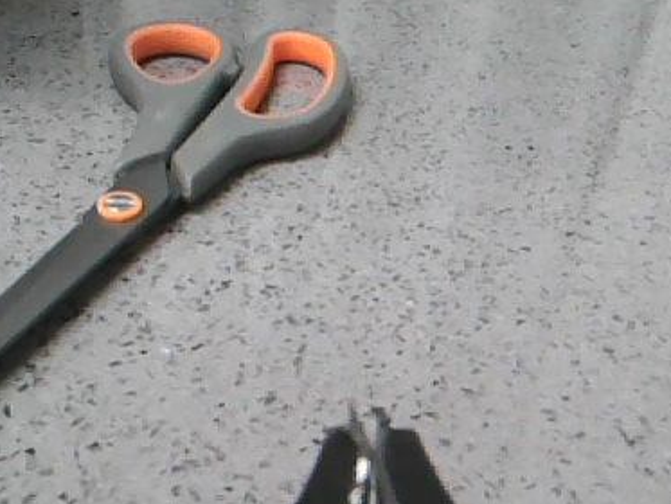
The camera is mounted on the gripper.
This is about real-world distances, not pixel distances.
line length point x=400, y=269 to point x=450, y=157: 2.4 in
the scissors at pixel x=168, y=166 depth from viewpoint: 9.8 in
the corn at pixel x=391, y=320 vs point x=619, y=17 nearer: not visible
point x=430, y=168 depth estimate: 10.7 in
